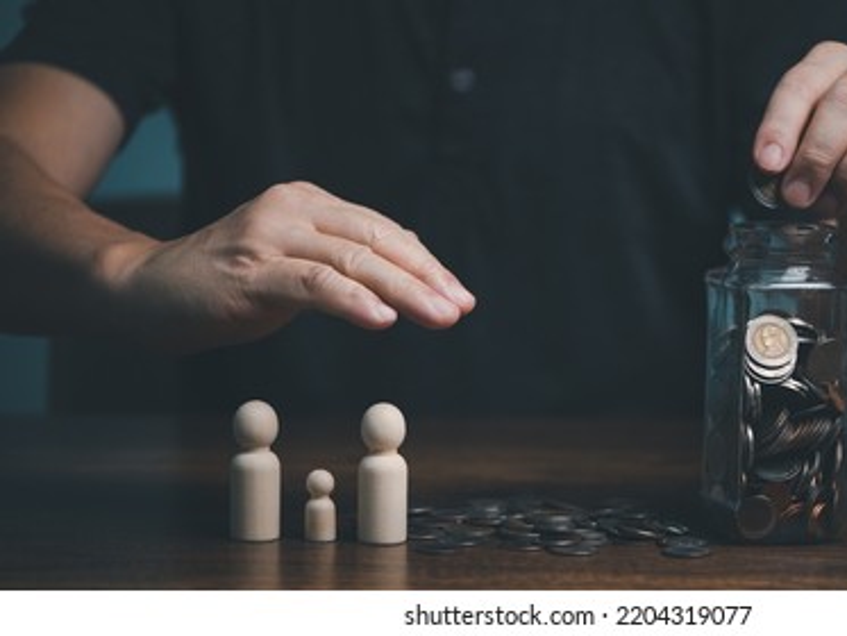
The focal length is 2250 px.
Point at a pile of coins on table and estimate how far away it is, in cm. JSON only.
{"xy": [548, 528], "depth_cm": 107.3}
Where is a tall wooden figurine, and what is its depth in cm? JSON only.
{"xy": [382, 478], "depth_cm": 106.2}
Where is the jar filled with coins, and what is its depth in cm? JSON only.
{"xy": [780, 382], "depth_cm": 105.1}
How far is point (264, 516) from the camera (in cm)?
106.7
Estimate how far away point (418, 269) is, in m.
1.127
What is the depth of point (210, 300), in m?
1.215
